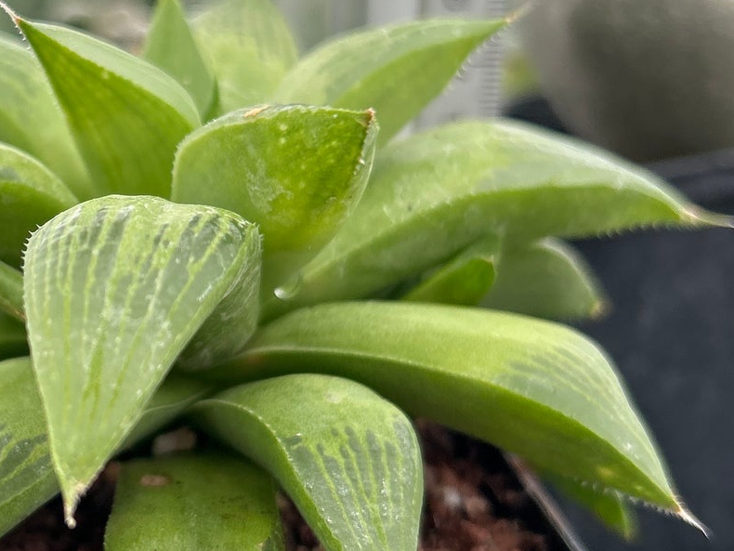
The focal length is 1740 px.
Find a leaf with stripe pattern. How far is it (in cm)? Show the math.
Pixel: (478, 385)
Edge pixels: (274, 321), (653, 442)
Size in the image = √((653 - 274)² + (442 - 321)²) = 398 px
True size ≈ 4.0 cm
Depth = focal length × true size / size in the image = 1740 × 4.0 / 398 = 17.5 cm
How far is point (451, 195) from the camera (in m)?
0.18
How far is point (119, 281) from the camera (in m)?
0.15
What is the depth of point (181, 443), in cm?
18.5
